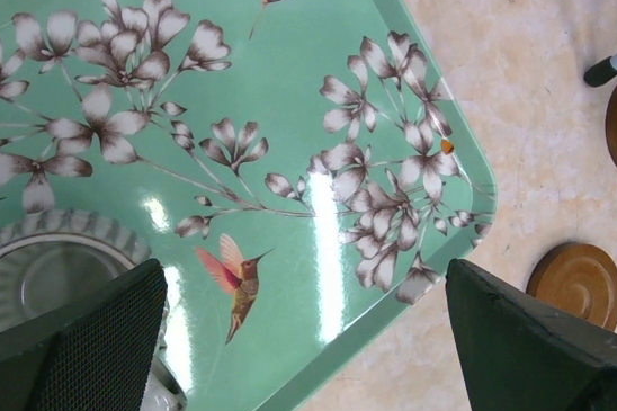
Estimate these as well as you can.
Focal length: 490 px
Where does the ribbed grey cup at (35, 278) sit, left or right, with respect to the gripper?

Left.

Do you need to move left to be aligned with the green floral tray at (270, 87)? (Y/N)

Y.

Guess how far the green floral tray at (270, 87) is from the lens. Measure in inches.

12.9 inches.

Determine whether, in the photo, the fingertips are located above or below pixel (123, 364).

Above.

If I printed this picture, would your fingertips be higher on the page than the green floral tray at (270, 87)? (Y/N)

N.

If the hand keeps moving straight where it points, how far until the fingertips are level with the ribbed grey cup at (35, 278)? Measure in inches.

2.6 inches.

